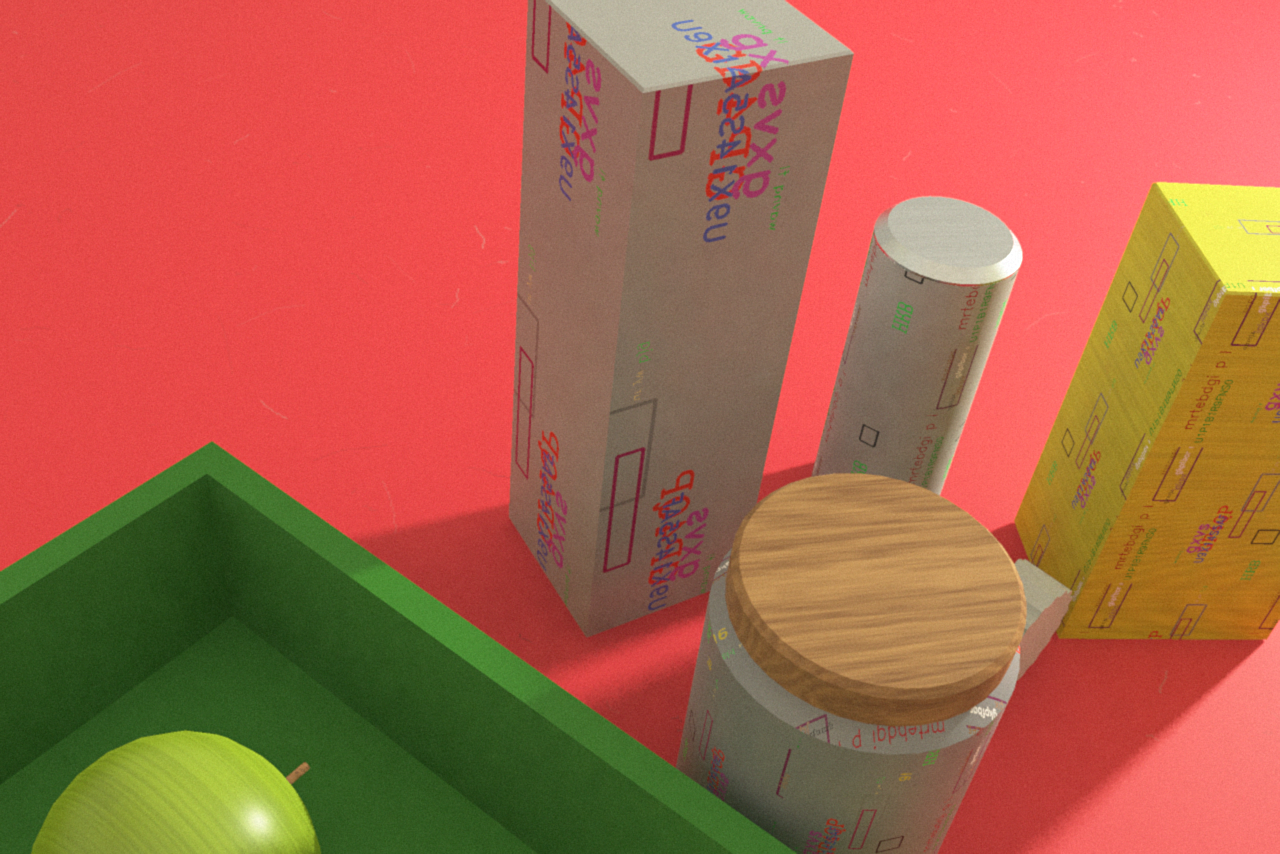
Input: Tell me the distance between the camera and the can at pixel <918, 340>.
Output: 0.47 m from the camera.
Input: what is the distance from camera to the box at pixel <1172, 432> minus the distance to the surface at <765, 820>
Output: It's 0.07 m deeper.
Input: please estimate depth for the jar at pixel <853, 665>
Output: Its depth is about 0.32 m.
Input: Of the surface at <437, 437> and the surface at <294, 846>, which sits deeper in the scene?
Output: The surface at <437, 437>.
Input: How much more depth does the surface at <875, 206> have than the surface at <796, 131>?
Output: About 0.35 m further away.
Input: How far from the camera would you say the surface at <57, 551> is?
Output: Around 0.40 m.
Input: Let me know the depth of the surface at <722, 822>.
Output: It's 0.35 m away.
